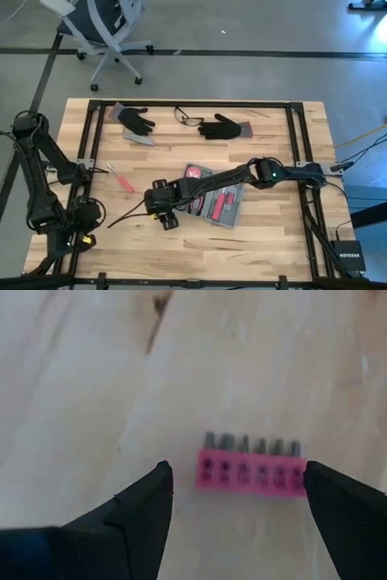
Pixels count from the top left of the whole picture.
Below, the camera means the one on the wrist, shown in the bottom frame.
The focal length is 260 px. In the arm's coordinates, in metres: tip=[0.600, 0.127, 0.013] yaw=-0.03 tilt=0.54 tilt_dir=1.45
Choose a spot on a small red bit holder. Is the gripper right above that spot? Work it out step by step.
Small red bit holder: at (252, 471)
Going straight down, the gripper lands at: (239, 480)
Error right in the picture ≈ 0.006 m
Error up in the picture ≈ 0.004 m
Picture right, in the arm's axes = (cos(yaw), sin(yaw)) = (cos(-0.03), sin(-0.03)) = (1.000, -0.030)
Picture up, in the arm's axes = (-sin(yaw), cos(yaw)) = (0.030, 1.000)
Move = error right × picture right + error up × picture up = 0.006 × (1.000, -0.030) + 0.004 × (0.030, 1.000) = (0.006, 0.004) m
Goal = tip + move = (0.600, 0.127) + (0.006, 0.004) = (0.606, 0.131) m
Distance to move = √(0.006² + 0.004²) = 0.007 m
Lined up (within 0.02 m)? 0.007 < 0.02, so yes
